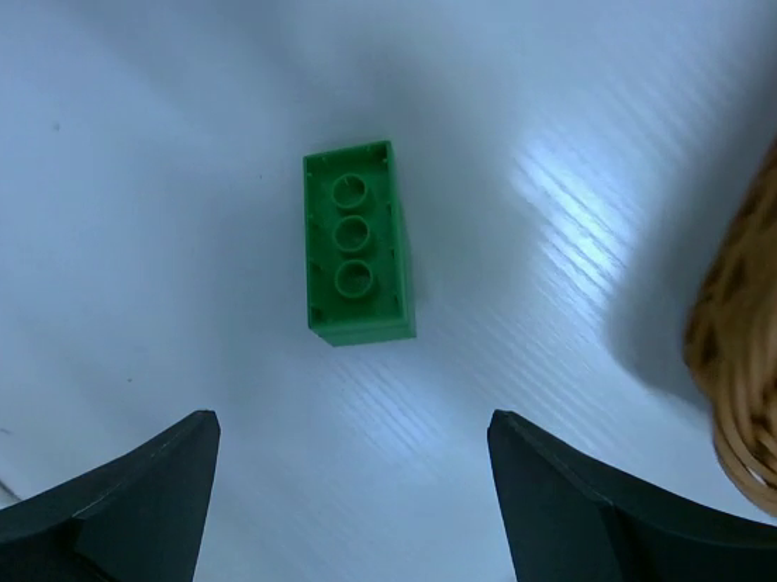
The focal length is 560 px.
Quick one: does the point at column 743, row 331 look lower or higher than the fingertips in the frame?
higher
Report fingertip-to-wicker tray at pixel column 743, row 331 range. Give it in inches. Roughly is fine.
4 in
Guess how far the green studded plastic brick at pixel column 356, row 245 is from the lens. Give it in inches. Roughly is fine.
7 in
